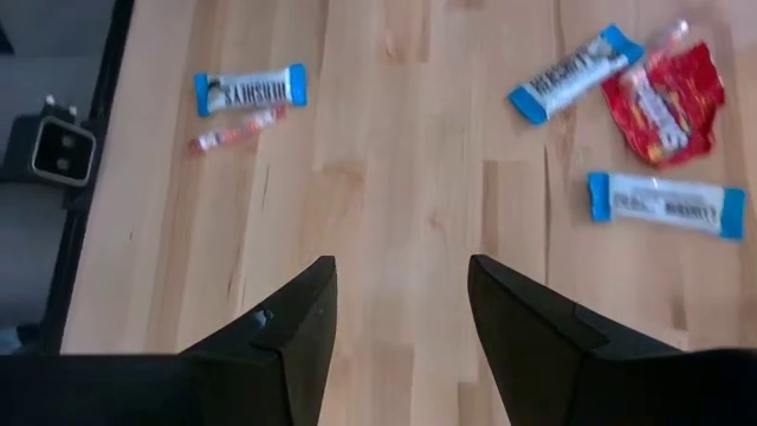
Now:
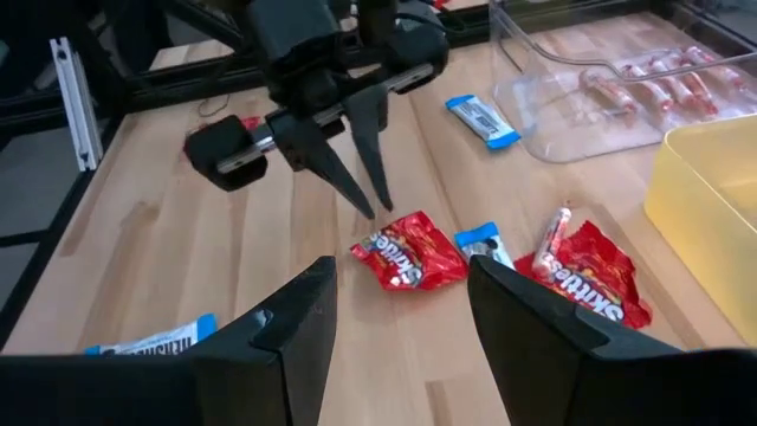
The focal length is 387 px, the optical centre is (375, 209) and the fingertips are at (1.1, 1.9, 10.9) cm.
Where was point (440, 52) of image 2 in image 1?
out of view
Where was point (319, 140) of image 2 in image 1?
out of view
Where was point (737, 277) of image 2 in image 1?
out of view
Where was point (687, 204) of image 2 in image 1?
out of view
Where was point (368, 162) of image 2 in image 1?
out of view
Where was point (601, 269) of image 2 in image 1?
[688, 95]
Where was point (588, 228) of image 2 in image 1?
[698, 51]
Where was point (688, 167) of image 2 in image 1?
out of view
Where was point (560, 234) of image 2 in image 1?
[664, 51]
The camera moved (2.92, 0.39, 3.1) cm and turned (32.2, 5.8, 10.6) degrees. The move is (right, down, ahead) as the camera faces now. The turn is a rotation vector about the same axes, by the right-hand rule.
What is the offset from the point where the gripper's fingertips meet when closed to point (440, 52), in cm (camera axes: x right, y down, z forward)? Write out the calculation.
Match in image 1: out of view, so can't triangulate
Estimated depth ~ 25.9 cm
Right of the camera = (x - centre x) * depth / focal length = (440 - 375) * 25.9 / 387 = 4.4 cm
Down from the camera = (y - centre y) * depth / focal length = (52 - 209) * 25.9 / 387 = -10.5 cm
From the fingertips = (right, down, depth) - fingertips = (4.4, -10.5, 25.9) - (1.1, 1.9, 10.9) = (3.3, -12.4, 15.0) cm
Would the fingertips close on that exact spot? no
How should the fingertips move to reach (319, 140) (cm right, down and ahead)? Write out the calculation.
Match in image 1: out of view, so can't triangulate
Estimated depth ~ 25.1 cm
Right of the camera = (x - centre x) * depth / focal length = (319 - 375) * 25.1 / 387 = -3.6 cm
Down from the camera = (y - centre y) * depth / focal length = (140 - 209) * 25.1 / 387 = -4.5 cm
From the fingertips = (right, down, depth) - fingertips = (-3.6, -4.5, 25.1) - (1.1, 1.9, 10.9) = (-4.7, -6.4, 14.2) cm
Would the fingertips close on that exact spot? no
